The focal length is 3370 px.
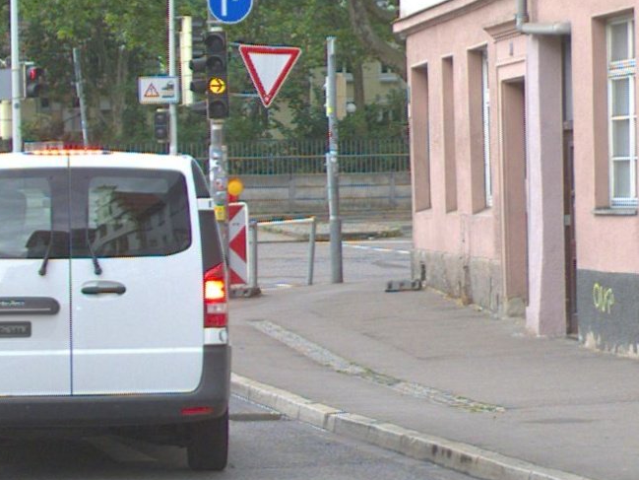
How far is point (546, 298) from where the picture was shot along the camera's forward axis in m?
36.1

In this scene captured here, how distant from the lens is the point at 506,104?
38.7 metres

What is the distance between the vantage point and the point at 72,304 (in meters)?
18.8

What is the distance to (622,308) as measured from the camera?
1248 inches

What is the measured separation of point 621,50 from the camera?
1246 inches

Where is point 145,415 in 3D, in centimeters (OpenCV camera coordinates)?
(-96, 97, 1880)

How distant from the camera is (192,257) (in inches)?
744

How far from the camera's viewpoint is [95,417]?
740 inches

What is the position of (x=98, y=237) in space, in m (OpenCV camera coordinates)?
(-1.22, -0.02, 18.81)

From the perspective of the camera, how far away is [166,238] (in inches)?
838

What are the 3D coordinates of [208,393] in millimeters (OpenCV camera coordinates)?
(-621, 854, 18898)

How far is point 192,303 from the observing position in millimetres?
18917
